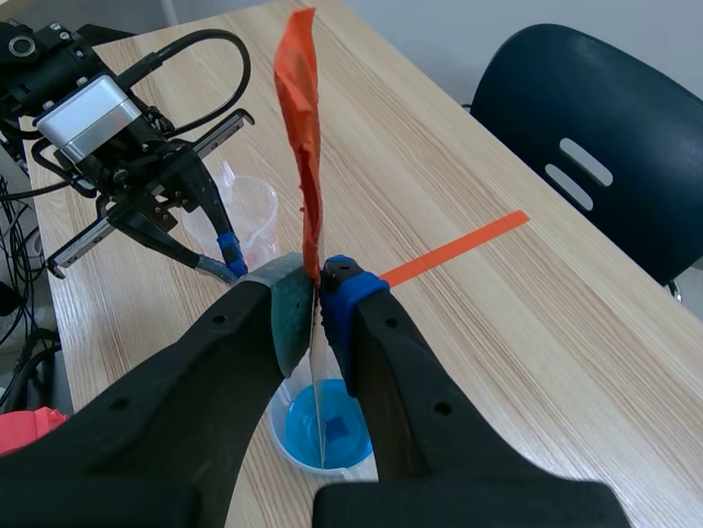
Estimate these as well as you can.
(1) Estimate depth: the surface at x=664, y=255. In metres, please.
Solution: about 0.57 metres
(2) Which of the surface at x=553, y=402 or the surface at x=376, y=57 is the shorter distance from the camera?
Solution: the surface at x=553, y=402
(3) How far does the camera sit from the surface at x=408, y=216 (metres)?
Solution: about 0.53 metres
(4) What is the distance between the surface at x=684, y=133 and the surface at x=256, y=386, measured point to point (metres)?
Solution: about 0.66 metres
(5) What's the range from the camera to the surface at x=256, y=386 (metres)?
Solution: about 0.10 metres
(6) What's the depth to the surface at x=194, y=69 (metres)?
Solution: about 0.71 metres
